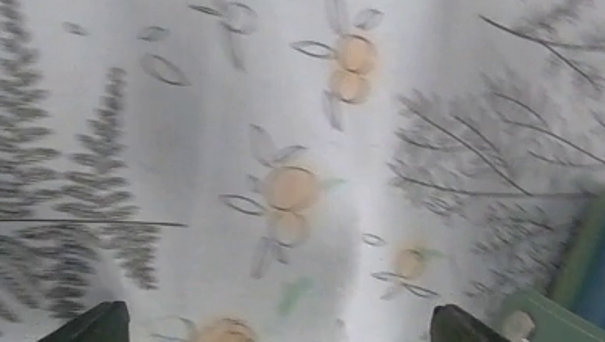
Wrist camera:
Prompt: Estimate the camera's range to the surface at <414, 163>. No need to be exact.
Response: roughly 18 centimeters

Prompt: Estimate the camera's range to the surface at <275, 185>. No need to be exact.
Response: roughly 16 centimeters

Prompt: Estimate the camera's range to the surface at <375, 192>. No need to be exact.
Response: roughly 18 centimeters

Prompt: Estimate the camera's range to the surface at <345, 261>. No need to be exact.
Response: roughly 18 centimeters

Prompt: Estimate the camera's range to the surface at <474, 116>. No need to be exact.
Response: roughly 19 centimeters

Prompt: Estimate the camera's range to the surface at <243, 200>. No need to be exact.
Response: roughly 16 centimeters

